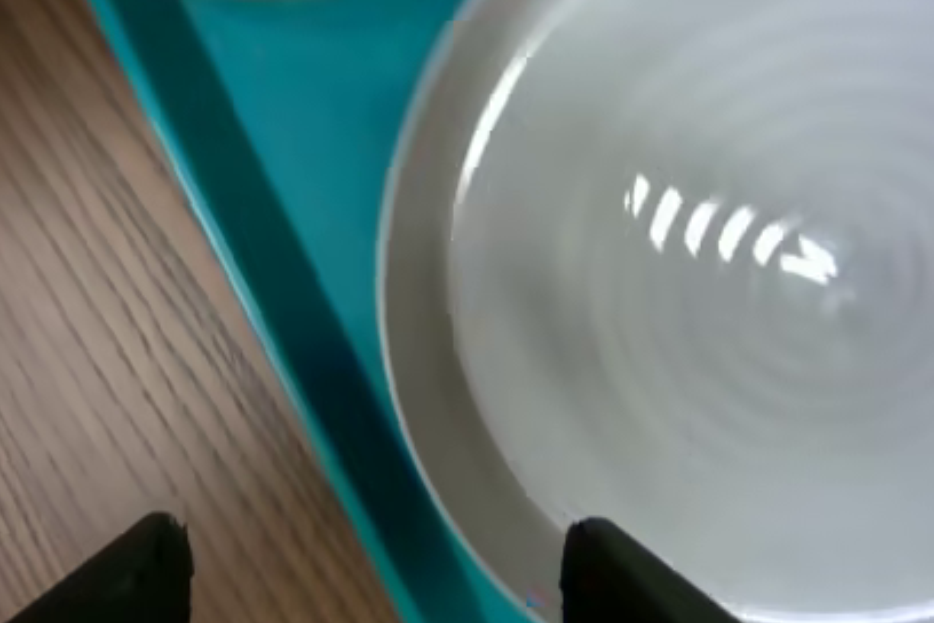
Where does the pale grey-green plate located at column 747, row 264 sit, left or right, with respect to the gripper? right
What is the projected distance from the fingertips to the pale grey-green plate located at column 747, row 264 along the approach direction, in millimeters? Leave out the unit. 73
